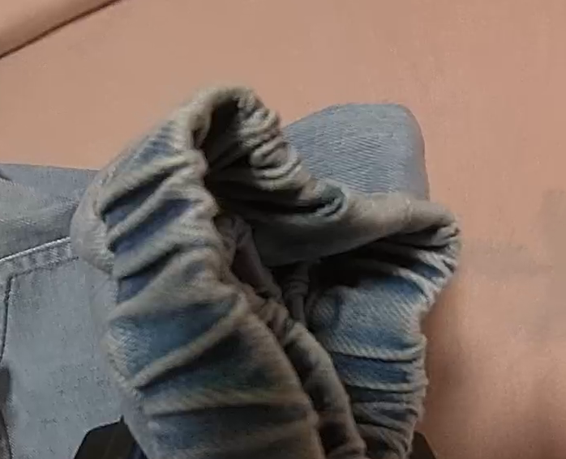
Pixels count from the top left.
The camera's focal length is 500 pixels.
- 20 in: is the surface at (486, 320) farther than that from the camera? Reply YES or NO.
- NO
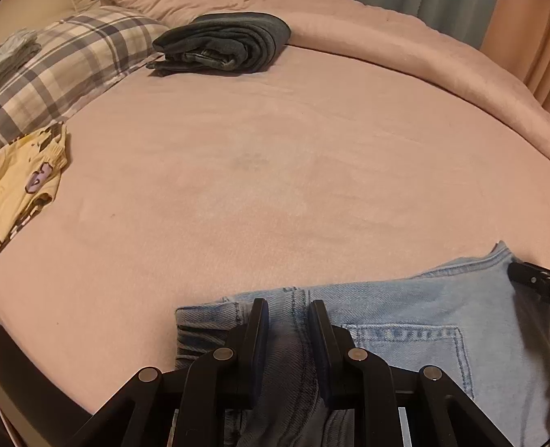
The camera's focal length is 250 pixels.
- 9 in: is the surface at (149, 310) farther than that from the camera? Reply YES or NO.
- NO
